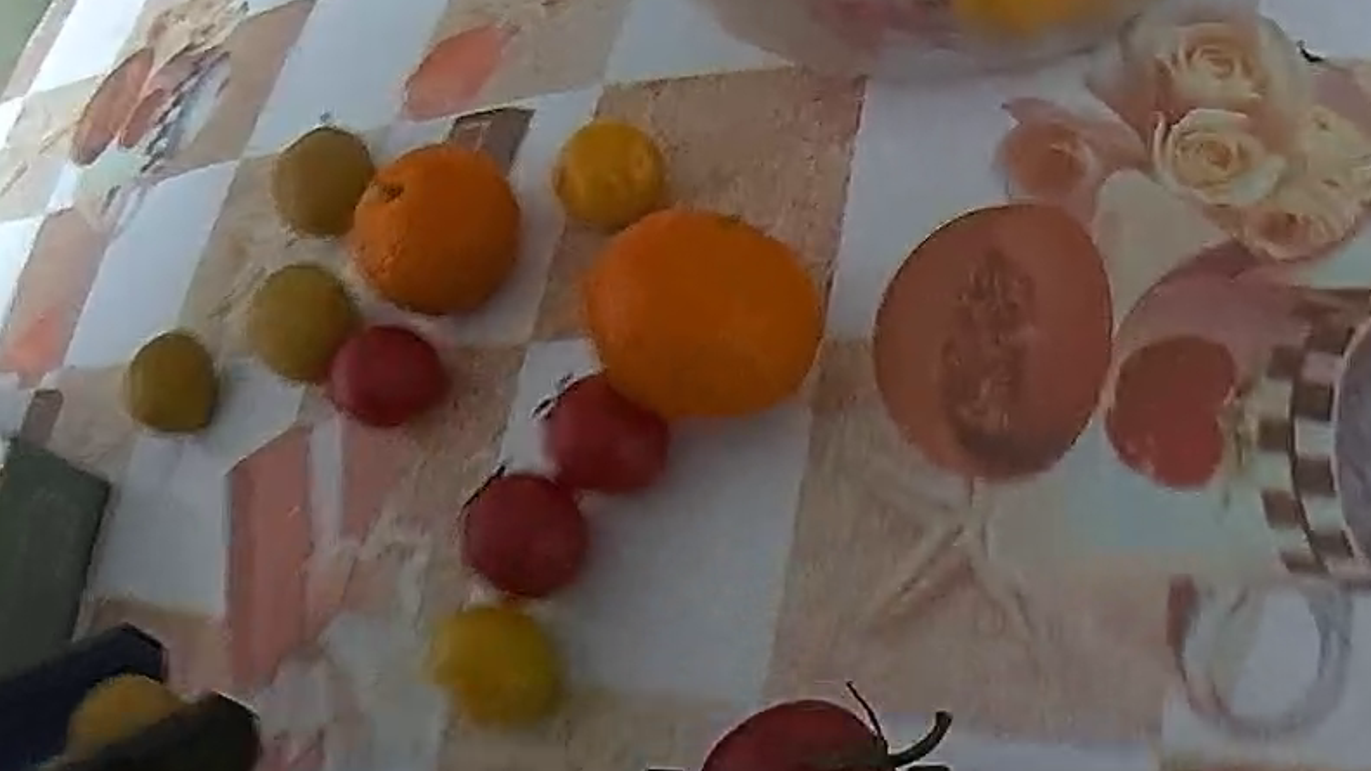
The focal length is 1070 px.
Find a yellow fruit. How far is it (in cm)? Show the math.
Location: (607, 170)
Opposite edges: (562, 202), (656, 146)
Size in the image = sqrt((656 - 562)^2 + (202 - 146)^2) = 109 px
Real size ≈ 2.2 cm
Distance from the camera = focal length * real size / size in the image = 1070 * 2.2 / 109 = 21.6 cm
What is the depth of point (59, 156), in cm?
32.4
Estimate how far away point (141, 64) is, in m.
0.32
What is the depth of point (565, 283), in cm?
21.3
